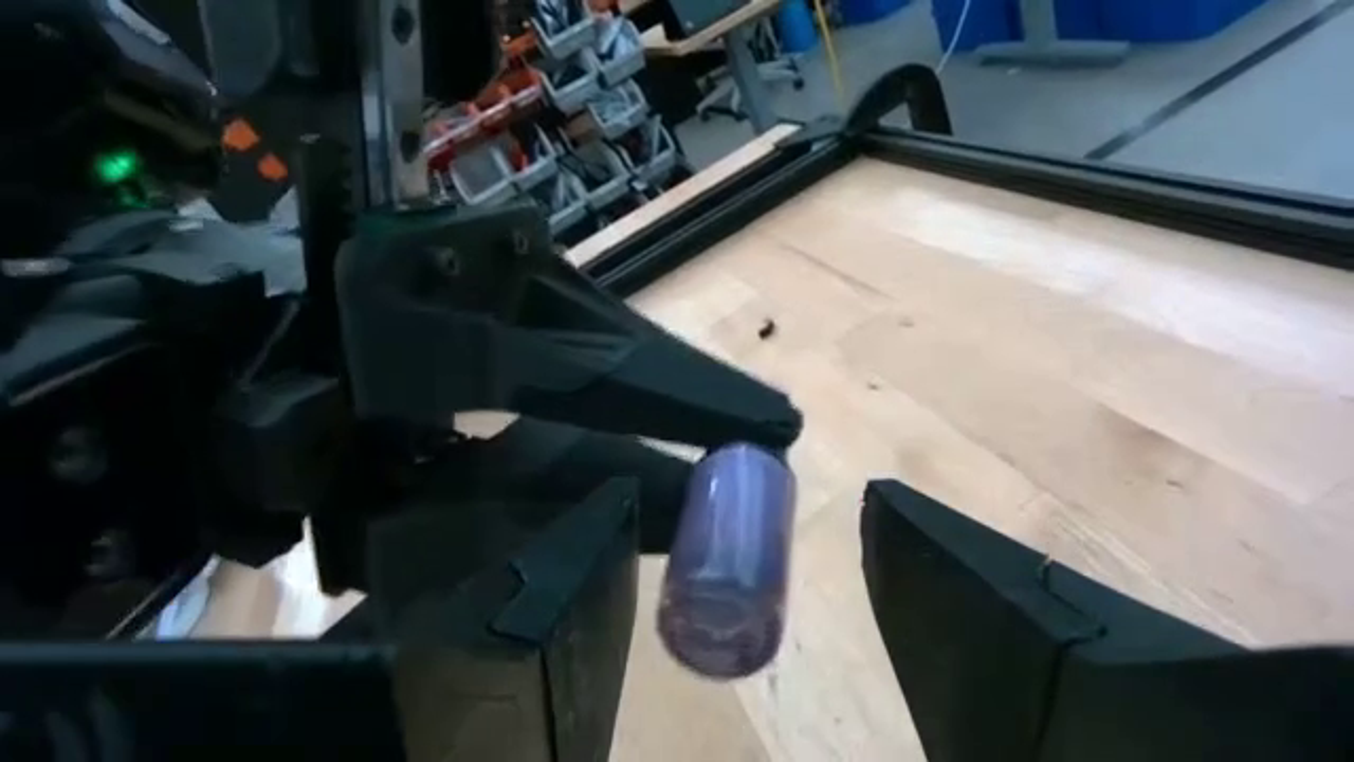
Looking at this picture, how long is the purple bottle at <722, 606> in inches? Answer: 1.4 in
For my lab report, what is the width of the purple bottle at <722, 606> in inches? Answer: 0.6 in
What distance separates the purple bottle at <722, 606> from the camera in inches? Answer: 3.4 in
